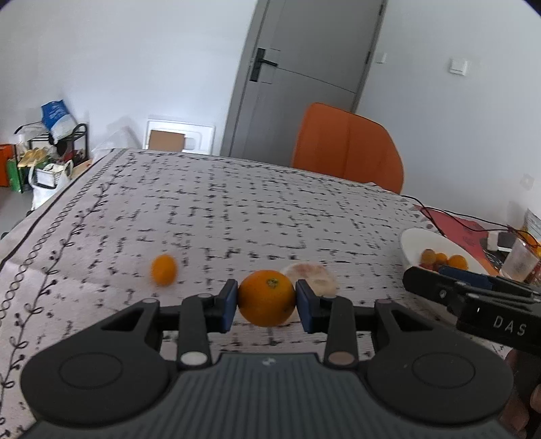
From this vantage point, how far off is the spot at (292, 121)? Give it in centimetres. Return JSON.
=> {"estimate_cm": 164.9}
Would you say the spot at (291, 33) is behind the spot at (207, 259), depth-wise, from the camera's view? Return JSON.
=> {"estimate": true}
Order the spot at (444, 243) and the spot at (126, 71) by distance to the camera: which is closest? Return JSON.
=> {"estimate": "spot at (444, 243)"}
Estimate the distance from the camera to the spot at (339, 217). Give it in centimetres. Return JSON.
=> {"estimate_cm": 38.5}
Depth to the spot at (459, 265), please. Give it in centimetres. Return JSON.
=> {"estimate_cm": 28.7}
